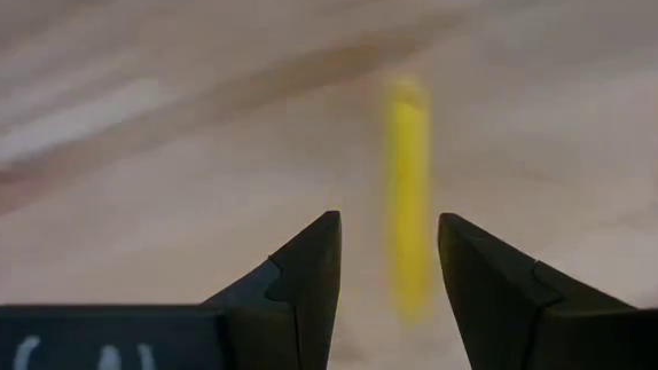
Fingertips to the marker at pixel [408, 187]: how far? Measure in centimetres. approx. 2.1 centimeters
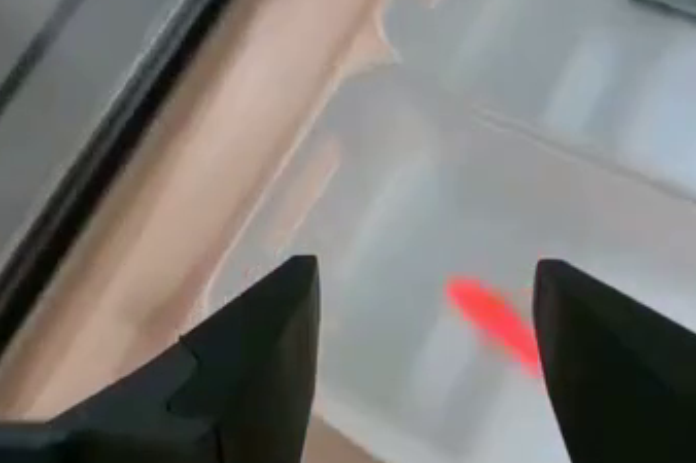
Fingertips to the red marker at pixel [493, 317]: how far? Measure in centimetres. approx. 20.3 centimeters
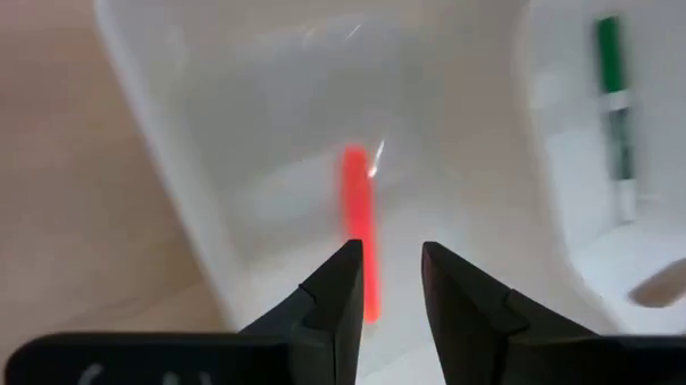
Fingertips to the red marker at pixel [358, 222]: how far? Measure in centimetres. approx. 7.7 centimeters
